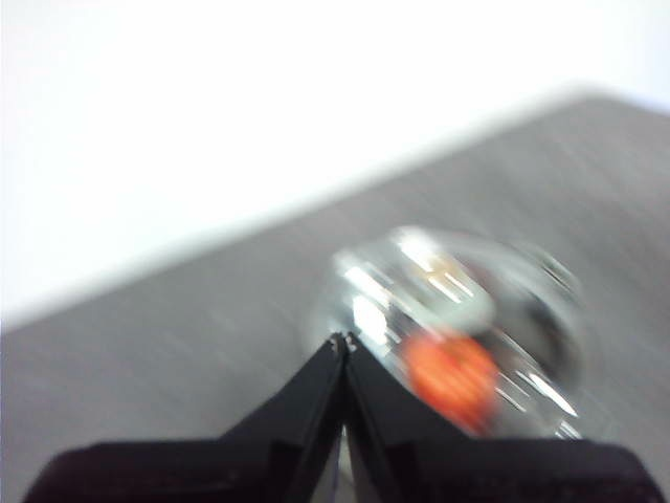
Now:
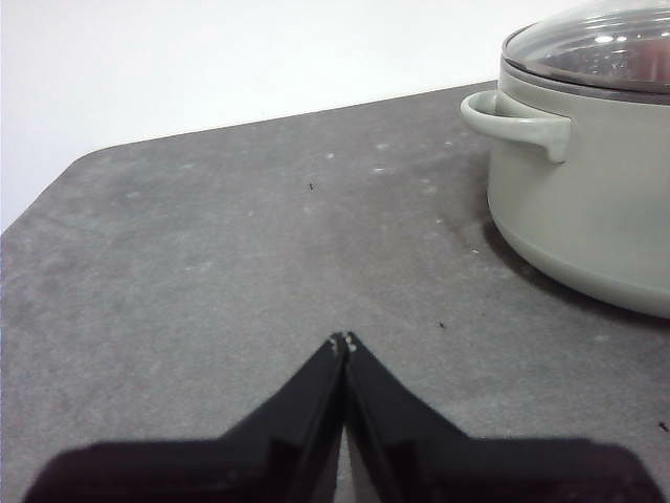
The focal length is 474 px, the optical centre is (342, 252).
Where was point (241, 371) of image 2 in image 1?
out of view
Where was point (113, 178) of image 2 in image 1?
out of view
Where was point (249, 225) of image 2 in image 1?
hidden
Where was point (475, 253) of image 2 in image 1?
hidden
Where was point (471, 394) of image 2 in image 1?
out of view
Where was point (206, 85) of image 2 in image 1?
[34, 278]
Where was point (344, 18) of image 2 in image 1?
[165, 193]
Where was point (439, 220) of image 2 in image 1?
hidden
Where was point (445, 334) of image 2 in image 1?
out of view
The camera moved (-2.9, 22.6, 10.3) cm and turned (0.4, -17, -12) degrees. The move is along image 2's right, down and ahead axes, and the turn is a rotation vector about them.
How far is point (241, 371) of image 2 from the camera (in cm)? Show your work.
Match in image 1: out of view, so can't triangulate
Depth ≈ 30.3 cm
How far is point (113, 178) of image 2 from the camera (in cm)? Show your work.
Match in image 1: out of view, so can't triangulate
Depth ≈ 63.5 cm
